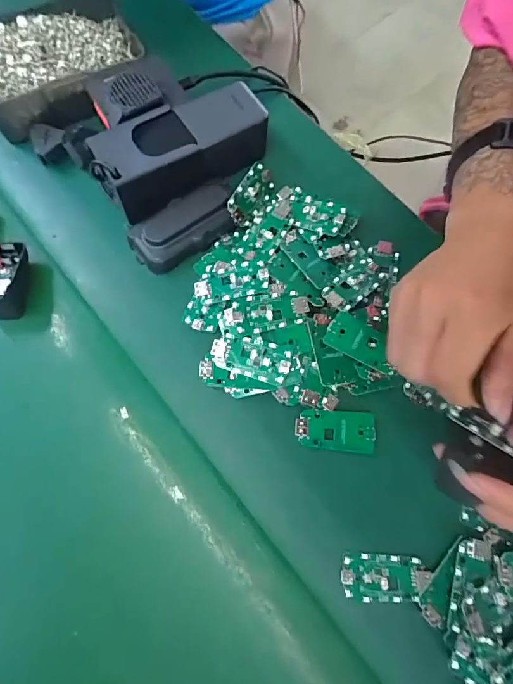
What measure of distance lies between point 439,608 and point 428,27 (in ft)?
5.61

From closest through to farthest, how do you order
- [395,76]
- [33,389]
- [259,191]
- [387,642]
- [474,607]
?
[474,607] → [387,642] → [259,191] → [33,389] → [395,76]

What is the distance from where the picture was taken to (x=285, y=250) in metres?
0.35

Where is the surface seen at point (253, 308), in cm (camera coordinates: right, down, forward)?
(-0.3, -2.8, 32.3)

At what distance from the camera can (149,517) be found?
77.1 centimetres

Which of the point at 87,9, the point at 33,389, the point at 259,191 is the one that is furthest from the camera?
the point at 33,389

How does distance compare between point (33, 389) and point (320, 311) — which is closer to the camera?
point (320, 311)

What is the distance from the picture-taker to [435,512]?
313 millimetres

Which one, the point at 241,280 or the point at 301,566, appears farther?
the point at 241,280

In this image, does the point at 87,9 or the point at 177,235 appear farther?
the point at 87,9

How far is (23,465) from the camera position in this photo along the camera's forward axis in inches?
31.48

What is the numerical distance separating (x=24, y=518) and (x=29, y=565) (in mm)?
96

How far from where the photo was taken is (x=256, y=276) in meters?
0.34

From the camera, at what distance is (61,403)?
92.7 centimetres

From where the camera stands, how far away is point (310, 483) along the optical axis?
318 mm

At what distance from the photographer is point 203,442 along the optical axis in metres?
0.32

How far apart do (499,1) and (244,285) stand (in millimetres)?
294

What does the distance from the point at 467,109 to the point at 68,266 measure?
37.2 cm

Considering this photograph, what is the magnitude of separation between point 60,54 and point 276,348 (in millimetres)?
370

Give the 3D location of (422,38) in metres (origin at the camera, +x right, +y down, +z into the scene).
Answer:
(0.564, -1.033, 1.329)

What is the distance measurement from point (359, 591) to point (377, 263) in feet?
0.88

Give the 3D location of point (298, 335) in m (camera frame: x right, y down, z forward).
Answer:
(0.035, -0.006, 0.328)

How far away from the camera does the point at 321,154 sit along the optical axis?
40.4 cm
